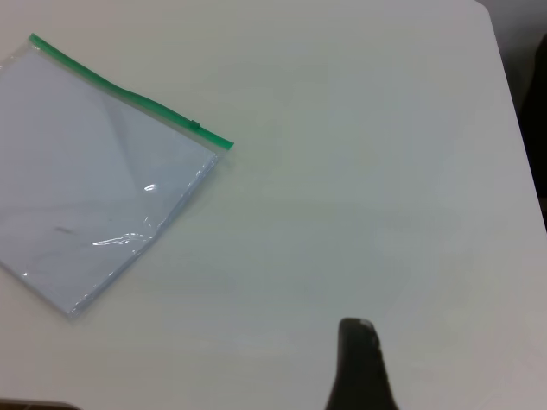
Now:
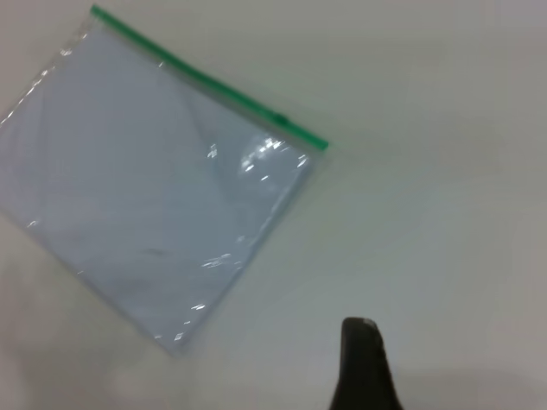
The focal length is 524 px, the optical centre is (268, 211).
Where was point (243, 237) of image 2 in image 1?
[152, 217]
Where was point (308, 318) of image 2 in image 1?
[207, 281]
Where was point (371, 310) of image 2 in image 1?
[263, 274]
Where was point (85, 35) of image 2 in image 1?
[21, 56]
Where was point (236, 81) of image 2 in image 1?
[155, 98]
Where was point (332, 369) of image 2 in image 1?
[227, 323]
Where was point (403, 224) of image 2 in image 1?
[293, 208]
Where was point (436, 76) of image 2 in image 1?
[320, 104]
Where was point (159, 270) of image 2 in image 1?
[69, 243]
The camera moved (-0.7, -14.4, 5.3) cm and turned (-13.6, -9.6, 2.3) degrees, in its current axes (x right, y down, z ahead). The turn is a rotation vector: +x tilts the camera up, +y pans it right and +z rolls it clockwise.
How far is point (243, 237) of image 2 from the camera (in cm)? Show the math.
In image 1: (152, 217)
Lens distortion: small
With the camera's turn undone = (152, 217) rotated by (13.6, 9.6, -2.3) degrees = (238, 95)
Shift in y = 95 − 237 = -142 px
Pixels from centre = 95 − 211 = -116 px
Depth = (focal length × move down − pixels from centre × move ahead) / shift = (524 × (-14.4) − (-116) × 5.3) / (-142) = (-7545.6 − (-614.8)) / (-142) = -6930.8 / (-142) = 48.8 cm
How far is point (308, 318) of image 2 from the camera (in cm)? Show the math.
In image 1: (207, 281)
Lens distortion: small
With the camera's turn undone = (207, 281) rotated by (13.6, 9.6, -2.3) degrees = (296, 156)
Shift in y = 156 − 318 = -162 px
Pixels from centre = 156 − 211 = -55 px
Depth = (focal length × move down − pixels from centre × move ahead) / shift = (524 × (-14.4) − (-55) × 5.3) / (-162) = (-7545.6 − (-291.5)) / (-162) = -7254.1 / (-162) = 44.8 cm
